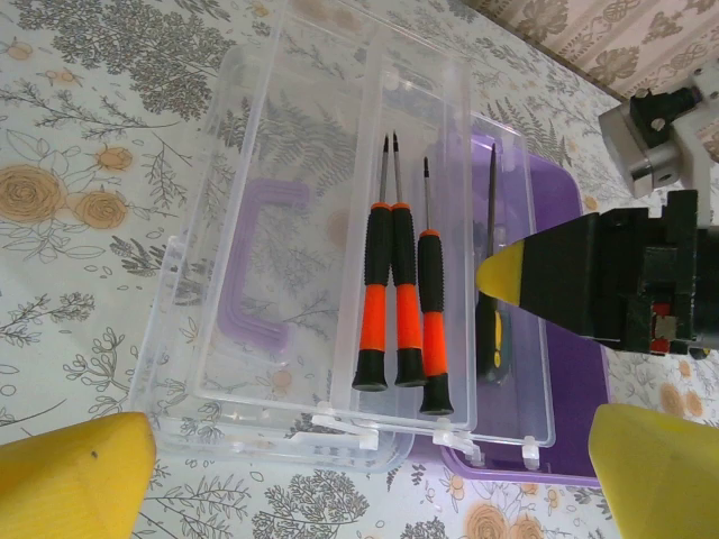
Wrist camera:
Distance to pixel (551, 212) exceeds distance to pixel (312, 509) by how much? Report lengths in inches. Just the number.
5.2
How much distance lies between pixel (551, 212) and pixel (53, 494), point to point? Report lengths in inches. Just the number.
16.4
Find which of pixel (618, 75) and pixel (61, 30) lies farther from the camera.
pixel (618, 75)
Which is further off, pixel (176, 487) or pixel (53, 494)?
pixel (176, 487)
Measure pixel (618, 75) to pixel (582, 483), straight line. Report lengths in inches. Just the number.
24.4
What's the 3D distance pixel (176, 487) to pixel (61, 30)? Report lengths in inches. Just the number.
12.5
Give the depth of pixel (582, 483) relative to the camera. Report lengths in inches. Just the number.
11.4
